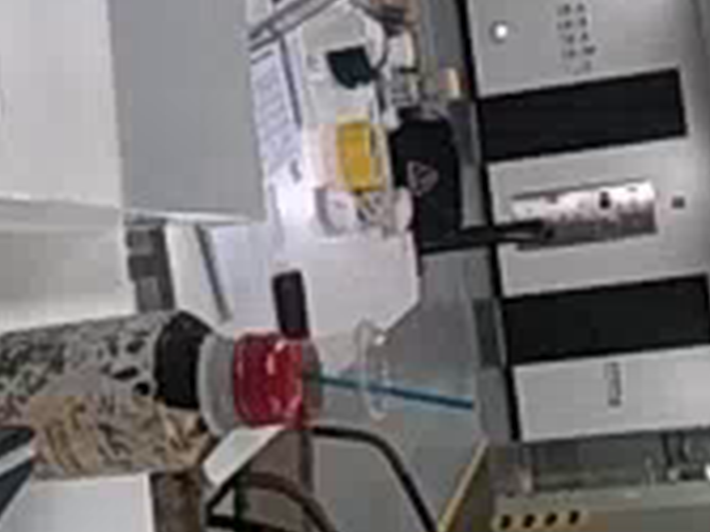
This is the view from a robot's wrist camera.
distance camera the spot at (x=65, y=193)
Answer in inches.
19.3 inches
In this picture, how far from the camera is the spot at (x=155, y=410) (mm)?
371 millimeters
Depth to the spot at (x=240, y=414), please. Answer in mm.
382 millimeters
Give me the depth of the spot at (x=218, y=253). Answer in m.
0.950 meters
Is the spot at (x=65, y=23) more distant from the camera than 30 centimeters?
yes
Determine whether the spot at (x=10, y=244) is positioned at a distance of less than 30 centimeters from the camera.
no
